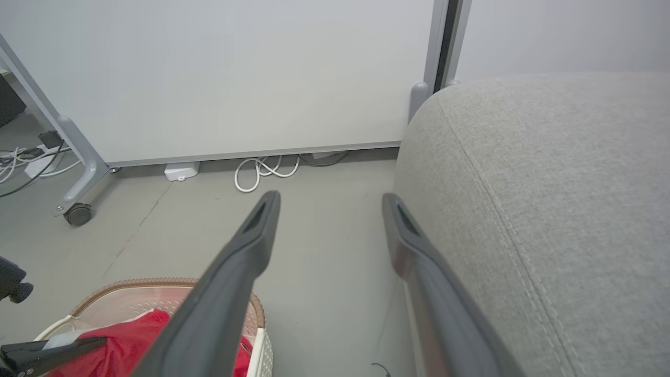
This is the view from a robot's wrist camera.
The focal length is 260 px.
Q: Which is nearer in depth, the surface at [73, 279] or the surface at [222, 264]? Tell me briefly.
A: Going with the surface at [222, 264].
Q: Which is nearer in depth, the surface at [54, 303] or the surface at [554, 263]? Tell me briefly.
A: Going with the surface at [554, 263].
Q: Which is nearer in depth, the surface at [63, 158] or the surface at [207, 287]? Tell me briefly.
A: Going with the surface at [207, 287].
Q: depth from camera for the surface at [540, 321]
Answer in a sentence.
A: It's roughly 0.13 m from the lens.
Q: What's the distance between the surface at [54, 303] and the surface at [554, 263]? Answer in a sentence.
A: It's about 0.84 m.
